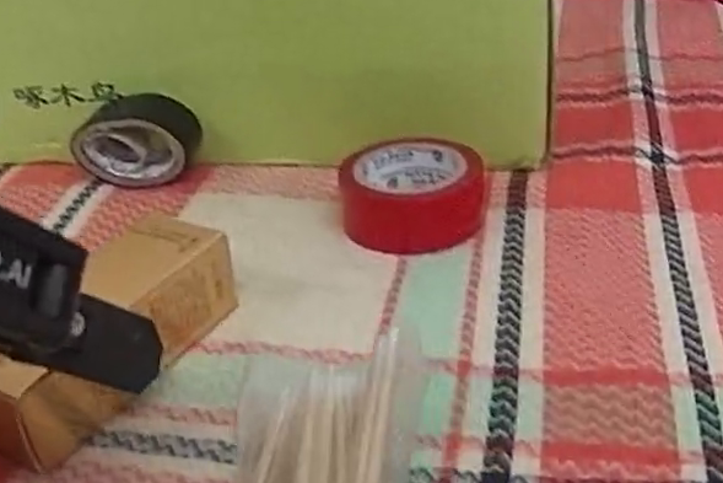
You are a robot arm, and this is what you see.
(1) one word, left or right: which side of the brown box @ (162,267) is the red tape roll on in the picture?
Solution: right
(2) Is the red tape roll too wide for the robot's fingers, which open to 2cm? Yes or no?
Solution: yes
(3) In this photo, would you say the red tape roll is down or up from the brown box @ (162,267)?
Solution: up
